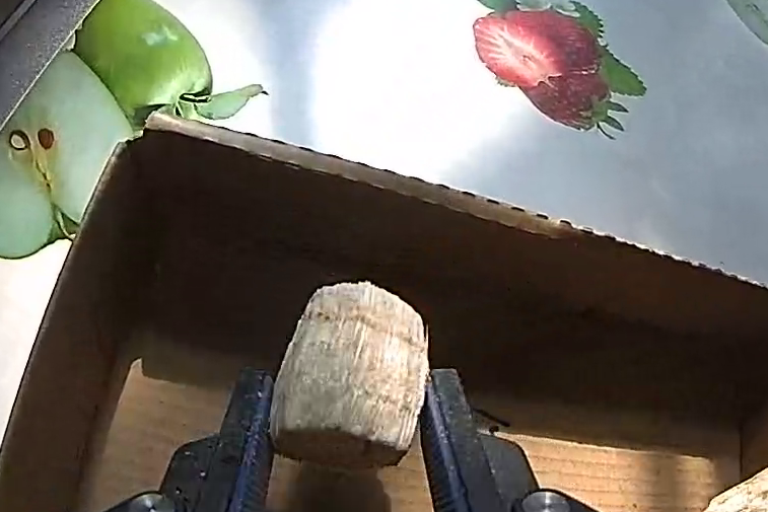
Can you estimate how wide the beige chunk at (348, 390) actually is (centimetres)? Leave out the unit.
2.5
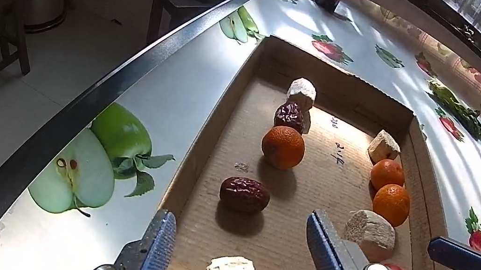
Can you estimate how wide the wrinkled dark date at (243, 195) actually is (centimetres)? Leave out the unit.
2.2
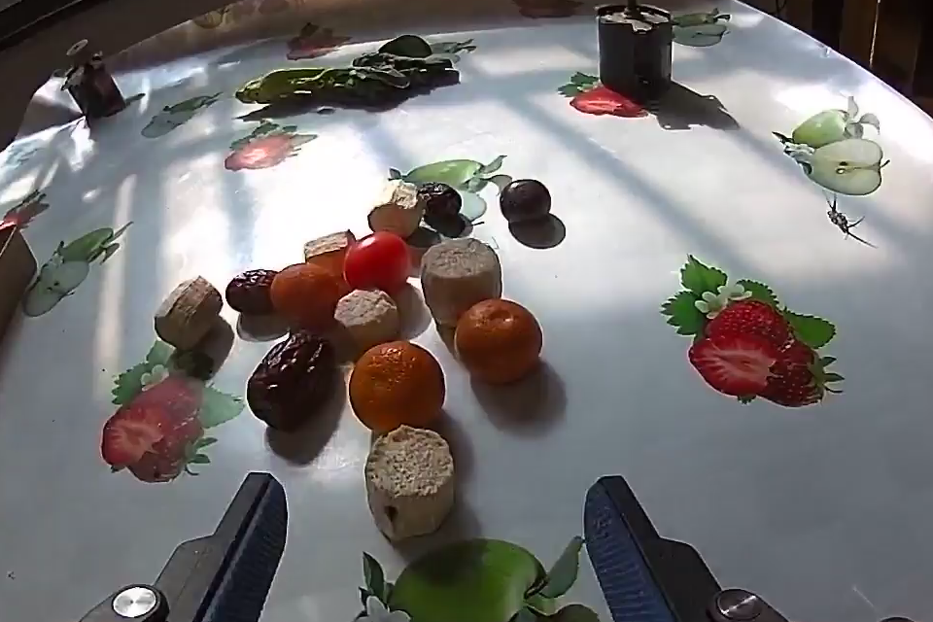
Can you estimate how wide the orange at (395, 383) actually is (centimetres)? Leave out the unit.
3.4
